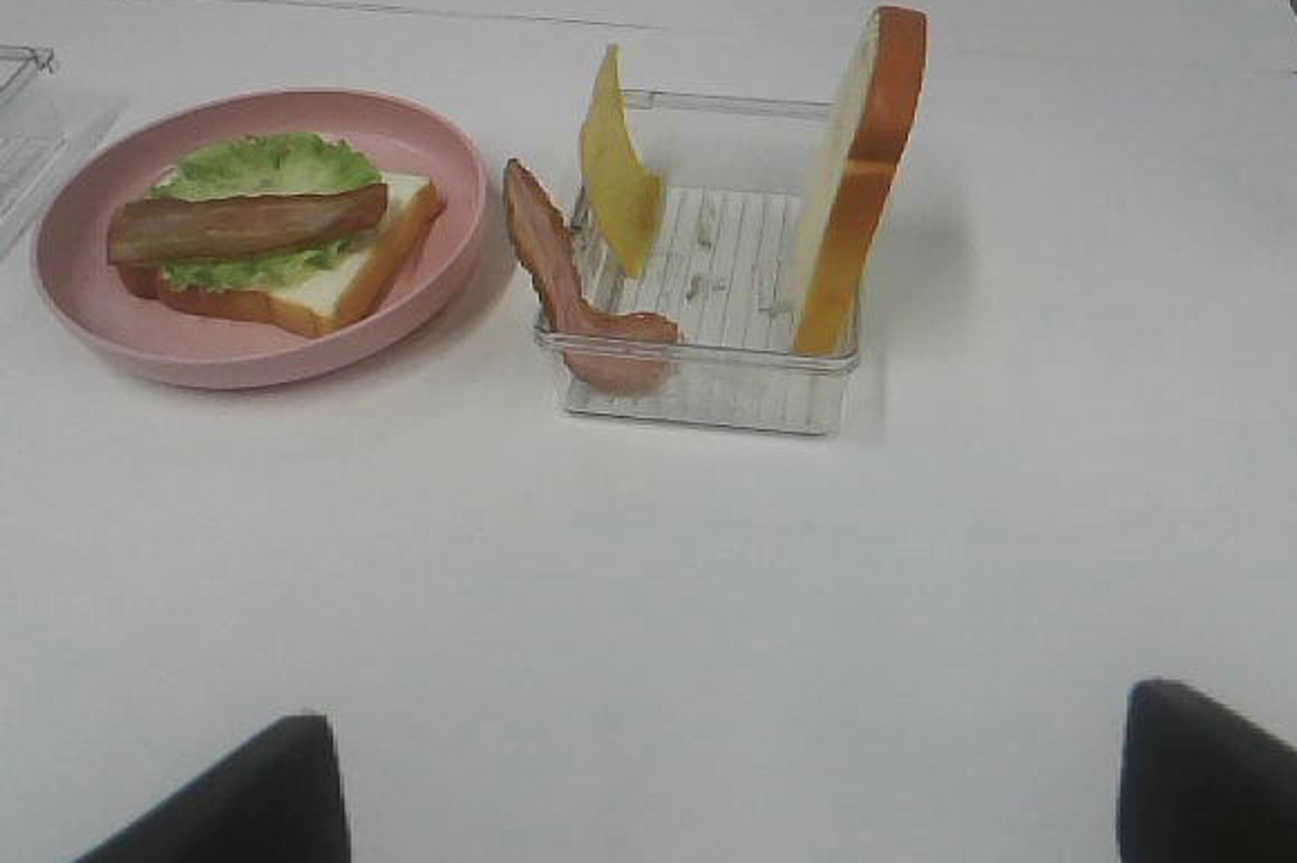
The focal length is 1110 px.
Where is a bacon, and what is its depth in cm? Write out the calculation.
Pixel: (157, 229)
Edge pixels: (108, 234), (383, 213)
Span in pixels = sqrt((383 - 108)^2 + (234 - 213)^2) = 276 px
Physical span ≈ 12.3 cm
Depth = focal length * physical span / span in pixels = 1110 * 12.3 / 276 = 49.5 cm
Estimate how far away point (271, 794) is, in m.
0.10
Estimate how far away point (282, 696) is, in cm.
39.5
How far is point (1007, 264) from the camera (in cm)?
55.3
